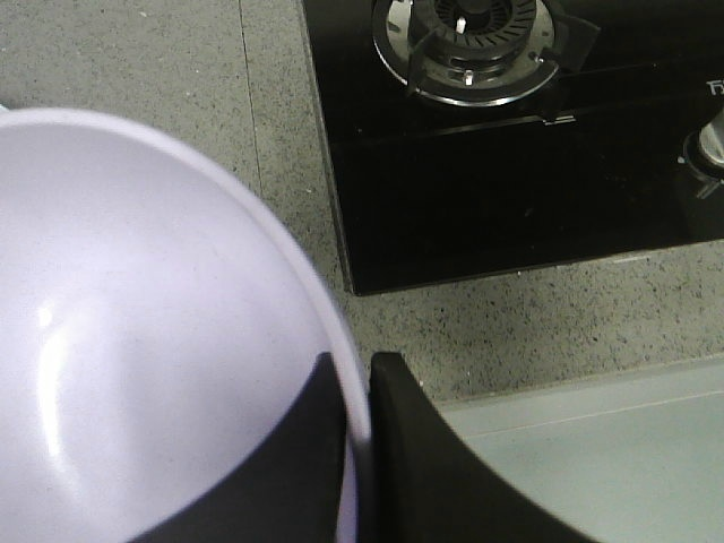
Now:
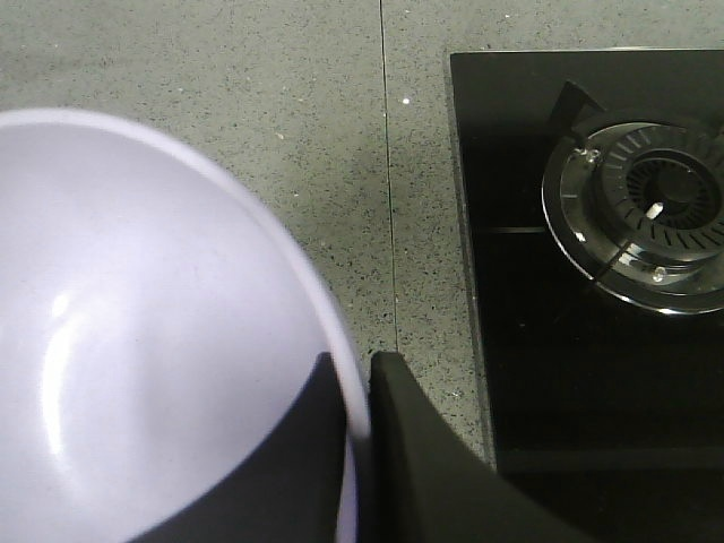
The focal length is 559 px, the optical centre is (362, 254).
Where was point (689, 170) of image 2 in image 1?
out of view
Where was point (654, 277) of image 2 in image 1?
[466, 81]
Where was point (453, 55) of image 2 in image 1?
out of view
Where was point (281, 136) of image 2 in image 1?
[146, 19]
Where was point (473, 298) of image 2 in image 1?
[321, 120]
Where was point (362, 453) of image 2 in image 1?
on the gripper
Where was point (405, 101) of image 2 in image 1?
out of view
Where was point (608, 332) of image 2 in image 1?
[433, 128]
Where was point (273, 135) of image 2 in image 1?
[138, 19]
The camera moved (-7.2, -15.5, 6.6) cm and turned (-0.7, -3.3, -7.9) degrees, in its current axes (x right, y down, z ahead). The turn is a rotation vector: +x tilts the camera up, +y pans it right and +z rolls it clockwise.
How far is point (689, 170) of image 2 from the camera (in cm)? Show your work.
In image 1: out of view, so can't triangulate
Depth by eye ≈ 41.9 cm
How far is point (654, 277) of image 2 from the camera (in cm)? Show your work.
In image 1: (466, 81)
Lens distortion: small
Corrected for the turn = (466, 81) rotated by (0.7, 3.3, 7.9) degrees = (524, 90)
Parallax in y = 90 − 277 = -187 px
Pixels from centre = 90 − 254 = -164 px
Depth = (focal length × move down − pixels from centre × move ahead) / parallax = (559 × (-15.5) − (-164) × 6.6) / (-187) = (-8664.5 − (-1082.4)) / (-187) = -7582.1 / (-187) = 40.5 cm
